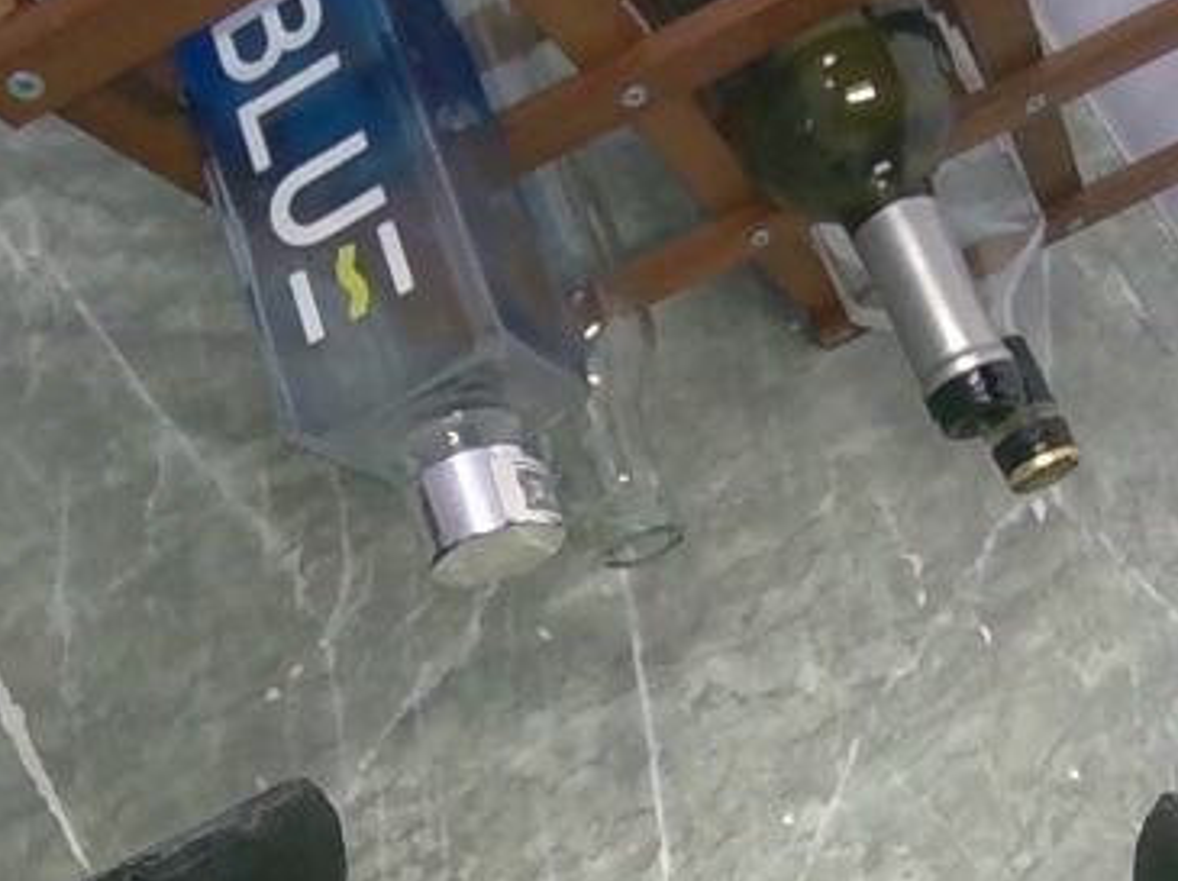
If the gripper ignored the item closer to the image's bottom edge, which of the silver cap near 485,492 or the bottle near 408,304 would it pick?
The bottle.
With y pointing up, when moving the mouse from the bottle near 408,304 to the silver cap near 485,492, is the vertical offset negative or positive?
Negative.
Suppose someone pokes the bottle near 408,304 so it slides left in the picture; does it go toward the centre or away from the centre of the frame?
Away from the centre.
